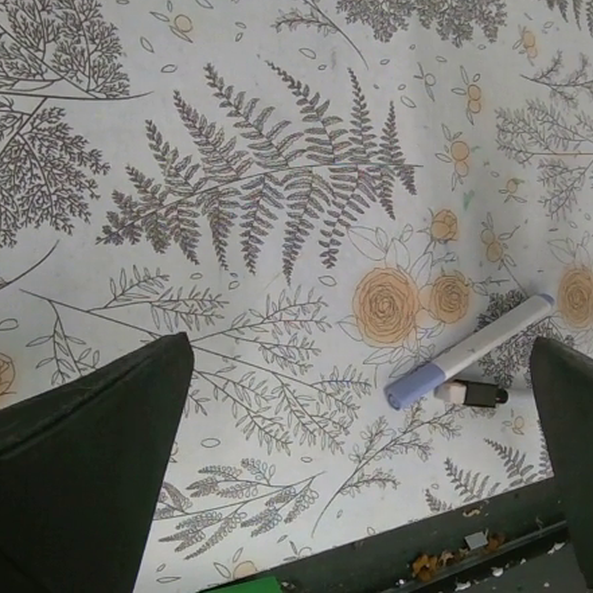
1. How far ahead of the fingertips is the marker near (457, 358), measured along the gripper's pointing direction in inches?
3.2
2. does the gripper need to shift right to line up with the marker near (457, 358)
Yes
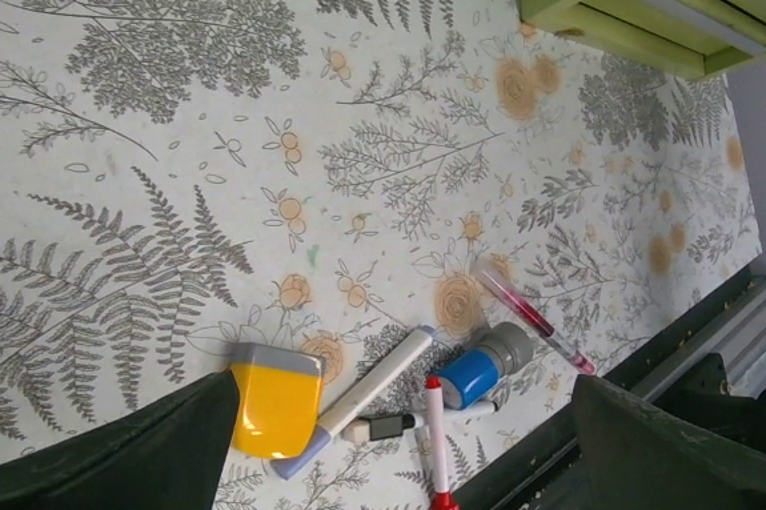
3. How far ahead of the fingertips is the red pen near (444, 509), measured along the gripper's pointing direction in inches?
2.0
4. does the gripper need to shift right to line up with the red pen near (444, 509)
Yes
